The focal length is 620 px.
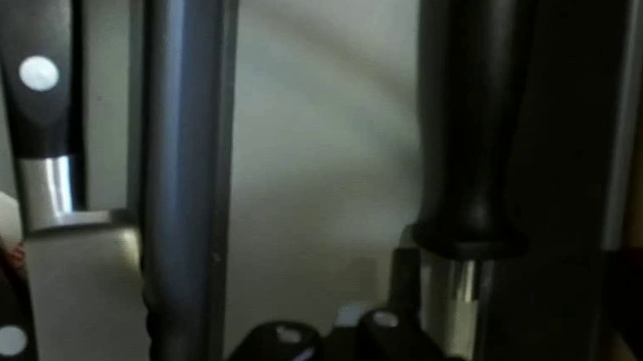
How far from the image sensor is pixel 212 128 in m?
0.166

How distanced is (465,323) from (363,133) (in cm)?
6.6

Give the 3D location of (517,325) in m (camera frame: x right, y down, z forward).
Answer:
(0.061, 0.045, 0.184)

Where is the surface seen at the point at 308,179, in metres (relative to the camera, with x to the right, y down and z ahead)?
(-0.003, 0.000, 0.187)

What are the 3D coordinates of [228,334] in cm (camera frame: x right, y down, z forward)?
(-2.8, 4.7, 18.8)

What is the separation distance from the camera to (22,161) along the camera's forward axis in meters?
0.153

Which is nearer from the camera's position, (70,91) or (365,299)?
(70,91)

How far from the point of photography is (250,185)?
0.604 feet

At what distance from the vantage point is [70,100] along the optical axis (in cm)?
15.4

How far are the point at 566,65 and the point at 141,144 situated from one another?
4.67 inches

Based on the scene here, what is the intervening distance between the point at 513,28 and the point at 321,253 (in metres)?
0.086

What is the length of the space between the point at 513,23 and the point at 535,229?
5.9cm

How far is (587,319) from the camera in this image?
0.545 ft

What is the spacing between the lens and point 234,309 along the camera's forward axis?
18.8cm

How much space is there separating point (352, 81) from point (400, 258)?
0.198ft

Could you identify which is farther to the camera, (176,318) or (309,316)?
(309,316)

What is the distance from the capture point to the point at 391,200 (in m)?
0.191

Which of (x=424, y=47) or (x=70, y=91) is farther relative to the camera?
(x=424, y=47)

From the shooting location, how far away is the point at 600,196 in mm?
162

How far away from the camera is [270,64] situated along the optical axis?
18.1 cm

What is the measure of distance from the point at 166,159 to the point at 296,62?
5.3cm

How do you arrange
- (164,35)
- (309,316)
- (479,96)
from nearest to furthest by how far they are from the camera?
(164,35) → (479,96) → (309,316)

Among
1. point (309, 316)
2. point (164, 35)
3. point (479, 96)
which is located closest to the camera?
point (164, 35)
